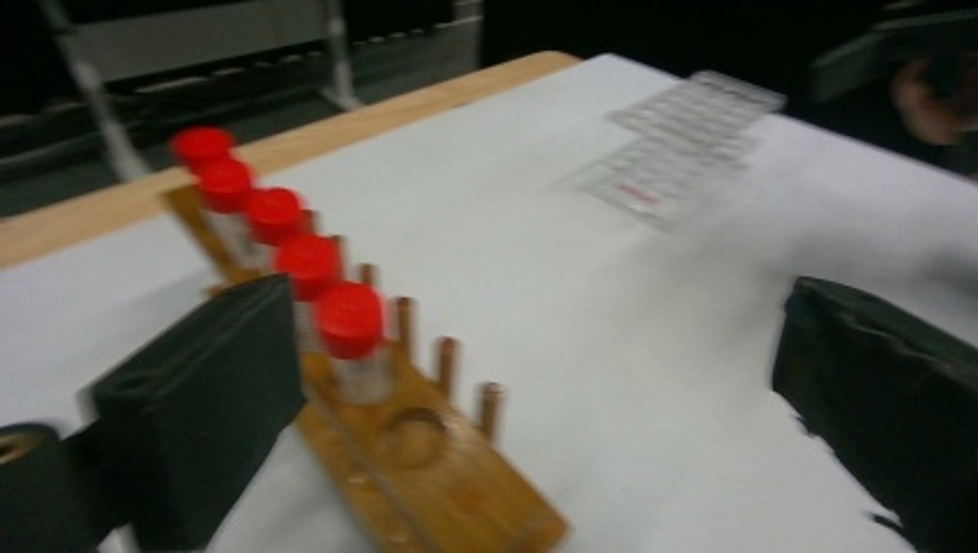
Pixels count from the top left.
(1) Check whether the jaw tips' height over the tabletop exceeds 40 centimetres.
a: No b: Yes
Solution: a
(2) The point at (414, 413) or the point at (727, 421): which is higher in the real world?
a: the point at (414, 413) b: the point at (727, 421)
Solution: a
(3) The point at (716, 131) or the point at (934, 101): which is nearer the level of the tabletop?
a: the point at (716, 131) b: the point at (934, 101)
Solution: a
